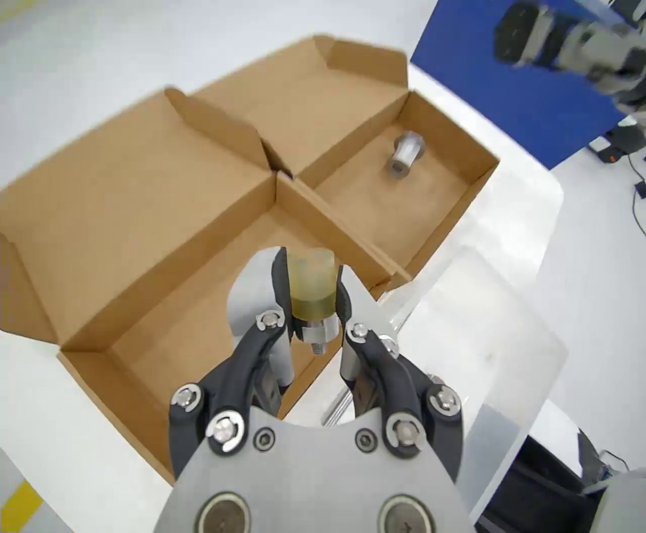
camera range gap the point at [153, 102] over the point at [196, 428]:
29.4 centimeters.
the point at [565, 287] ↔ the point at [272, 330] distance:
175.8 centimeters.
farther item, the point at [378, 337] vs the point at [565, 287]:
The point at [565, 287].
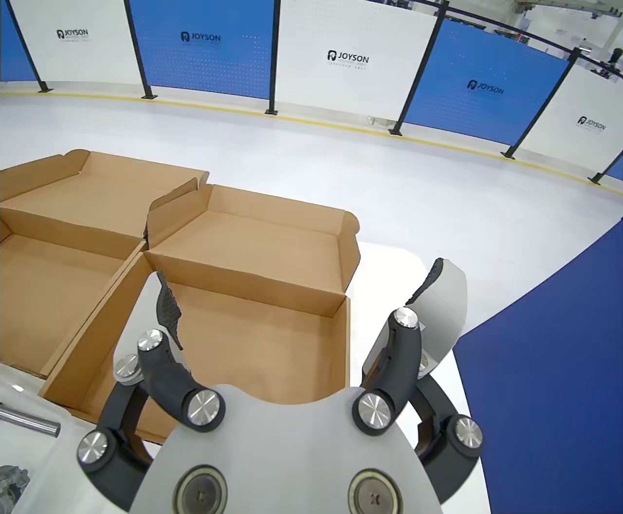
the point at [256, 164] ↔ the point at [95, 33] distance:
228.5 centimeters.
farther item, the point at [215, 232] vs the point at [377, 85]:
The point at [377, 85].
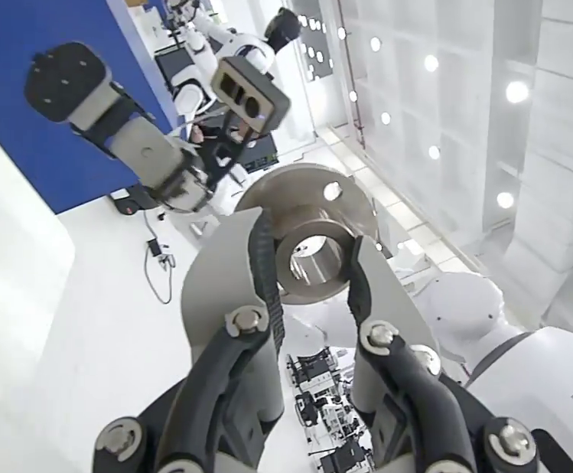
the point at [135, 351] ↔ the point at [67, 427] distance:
75.3 centimeters.
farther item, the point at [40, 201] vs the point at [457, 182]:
The point at [457, 182].
